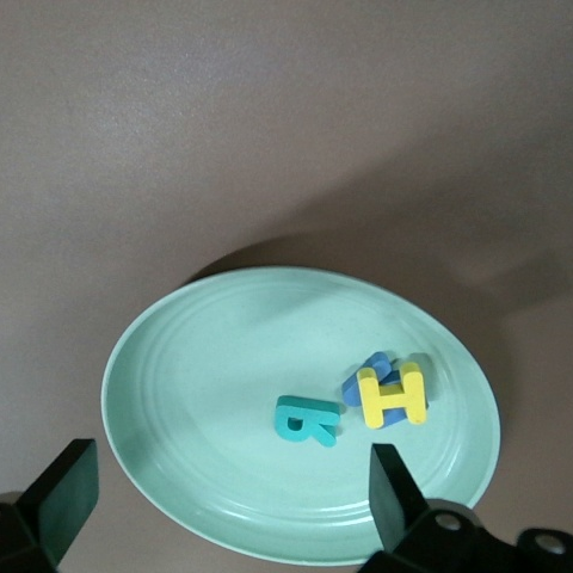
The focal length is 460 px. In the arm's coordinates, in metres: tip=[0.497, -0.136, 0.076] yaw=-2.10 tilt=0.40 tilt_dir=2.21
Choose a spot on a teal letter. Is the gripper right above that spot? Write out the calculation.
Teal letter: at (305, 421)
Spot straight below the gripper: (269, 345)
Error right in the image ~ 0.019 m
Error up in the image ~ -0.041 m
Image right, in the arm's axes = (cos(yaw), sin(yaw)) = (cos(-2.10), sin(-2.10)) = (-0.505, -0.863)
Image up, in the arm's axes = (-sin(yaw), cos(yaw)) = (0.863, -0.505)
Move = error right * image right + error up * image up = 0.019 * (-0.505, -0.863) + (-0.041) * (0.863, -0.505) = (-0.045, 0.004) m
Goal = tip + move = (0.497, -0.136) + (-0.045, 0.004) = (0.452, -0.132) m
Distance to move = sqrt((-0.045)**2 + 0.004**2) = 0.045 m
Lined up (within 0.02 m)? 0.045 >= 0.02, so no
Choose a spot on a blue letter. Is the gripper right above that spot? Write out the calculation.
Blue letter: at (351, 392)
Spot straight below the gripper: (269, 345)
Error right in the image ~ 0.042 m
Error up in the image ~ -0.018 m
Image right, in the arm's axes = (cos(yaw), sin(yaw)) = (cos(-2.10), sin(-2.10)) = (-0.505, -0.863)
Image up, in the arm's axes = (-sin(yaw), cos(yaw)) = (0.863, -0.505)
Move = error right * image right + error up * image up = 0.042 * (-0.505, -0.863) + (-0.018) * (0.863, -0.505) = (-0.037, -0.027) m
Goal = tip + move = (0.497, -0.136) + (-0.037, -0.027) = (0.460, -0.163) m
Distance to move = sqrt((-0.037)**2 + (-0.027)**2) = 0.046 m
Lined up (within 0.02 m)? 0.046 >= 0.02, so no
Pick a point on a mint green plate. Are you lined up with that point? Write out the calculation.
Mint green plate: at (213, 381)
Spot straight below the gripper: (269, 345)
Error right in the image ~ -0.032 m
Error up in the image ~ -0.027 m
Image right, in the arm's axes = (cos(yaw), sin(yaw)) = (cos(-2.10), sin(-2.10)) = (-0.505, -0.863)
Image up, in the arm's axes = (-sin(yaw), cos(yaw)) = (0.863, -0.505)
Move = error right * image right + error up * image up = -0.032 * (-0.505, -0.863) + (-0.027) * (0.863, -0.505) = (-0.007, 0.041) m
Goal = tip + move = (0.497, -0.136) + (-0.007, 0.041) = (0.490, -0.095) m
Distance to move = sqrt((-0.007)**2 + 0.041**2) = 0.042 m
Lined up (within 0.02 m)? 0.042 >= 0.02, so no
